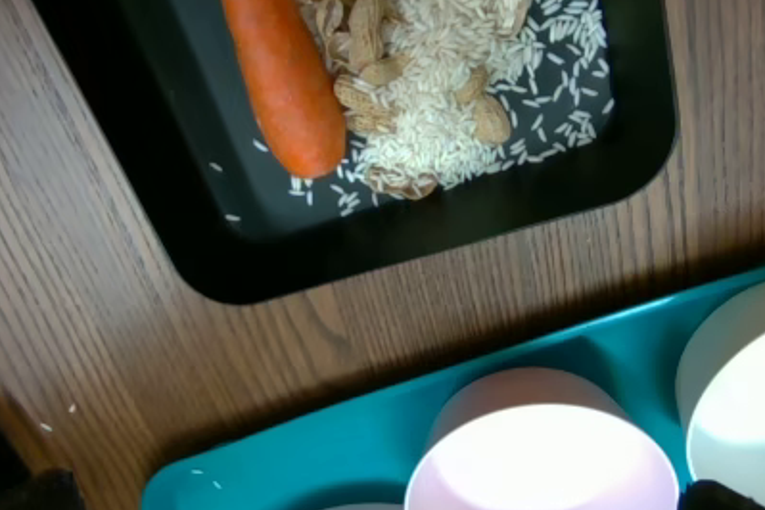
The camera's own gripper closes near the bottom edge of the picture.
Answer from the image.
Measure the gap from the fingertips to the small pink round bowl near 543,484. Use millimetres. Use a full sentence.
The Euclidean distance from the gripper fingertips to the small pink round bowl near 543,484 is 253 millimetres.
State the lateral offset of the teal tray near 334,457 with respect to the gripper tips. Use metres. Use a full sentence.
Taken left-right from the claw, the teal tray near 334,457 is located 0.025 metres to the left.
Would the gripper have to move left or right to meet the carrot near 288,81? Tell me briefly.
The carrot near 288,81 is positioned to the gripper's left.
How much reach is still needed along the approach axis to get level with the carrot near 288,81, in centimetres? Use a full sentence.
Along where the gripper points, the separation between its tips and the carrot near 288,81 is 15.4 centimetres.
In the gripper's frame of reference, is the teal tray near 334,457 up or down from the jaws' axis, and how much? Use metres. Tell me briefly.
It's 0.155 metres down in the gripper's frame.
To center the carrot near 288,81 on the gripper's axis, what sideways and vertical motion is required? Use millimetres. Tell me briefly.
Go 32 millimetres to the left and 40 millimetres up.
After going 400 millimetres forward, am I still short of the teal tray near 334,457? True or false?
false
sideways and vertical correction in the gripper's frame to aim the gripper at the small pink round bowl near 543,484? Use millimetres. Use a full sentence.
Move the gripper 84 millimetres to the right and 164 millimetres down.
